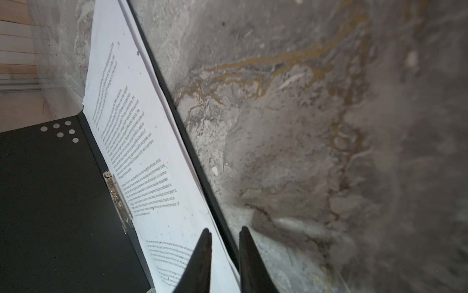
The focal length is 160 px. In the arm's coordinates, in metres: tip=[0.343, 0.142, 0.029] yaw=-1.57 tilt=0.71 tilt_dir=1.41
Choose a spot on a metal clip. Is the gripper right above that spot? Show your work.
Metal clip: at (122, 210)
Going straight down, the gripper lands at: (238, 219)
Offset right in the image ≈ -0.208 m
Offset up in the image ≈ -0.102 m (as if seen from straight overhead; perspective puts the point's pixel above the landing spot)
Image right, in the arm's axes = (cos(yaw), sin(yaw)) = (cos(-1.57), sin(-1.57)) = (0.001, -1.000)
Image up, in the arm's axes = (-sin(yaw), cos(yaw)) = (1.000, 0.001)
Move = offset right × image right + offset up × image up = -0.208 × (0.001, -1.000) + (-0.102) × (1.000, 0.001) = (-0.102, 0.208) m
Target = tip + move = (0.343, 0.142) + (-0.102, 0.208) = (0.241, 0.350) m
Length of the move = √((-0.102)² + 0.208²) = 0.232 m
Lined up (within 0.02 m)? 0.232 ≥ 0.02, so no
